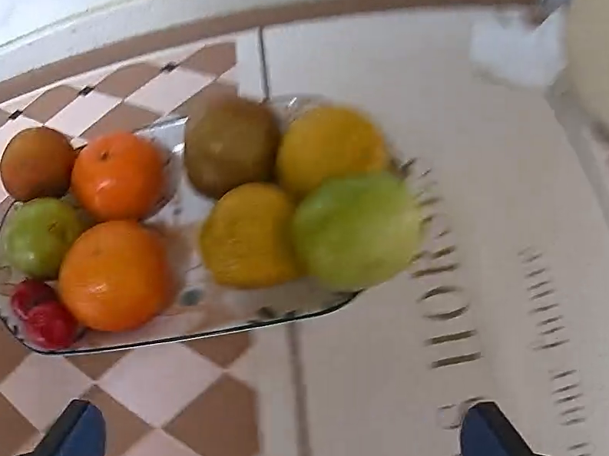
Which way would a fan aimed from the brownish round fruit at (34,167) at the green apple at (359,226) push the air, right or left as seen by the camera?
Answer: right
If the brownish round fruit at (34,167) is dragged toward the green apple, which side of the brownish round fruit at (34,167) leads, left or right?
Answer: right
